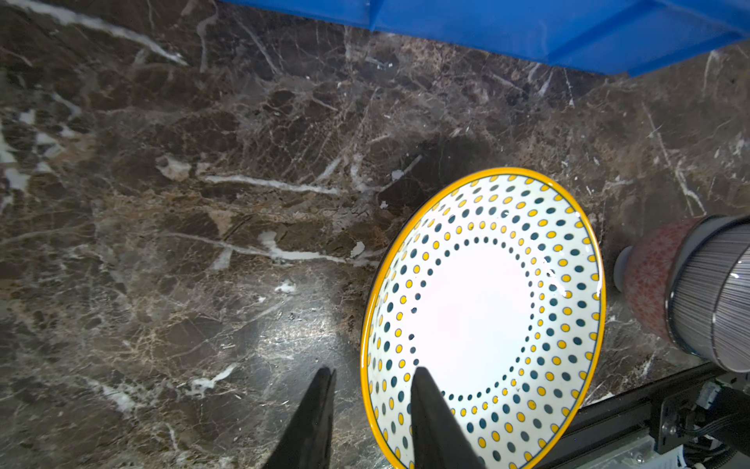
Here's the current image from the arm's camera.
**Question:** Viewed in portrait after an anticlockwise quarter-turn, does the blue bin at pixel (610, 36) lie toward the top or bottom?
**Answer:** top

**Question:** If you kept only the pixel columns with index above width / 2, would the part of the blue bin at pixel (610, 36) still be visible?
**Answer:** yes

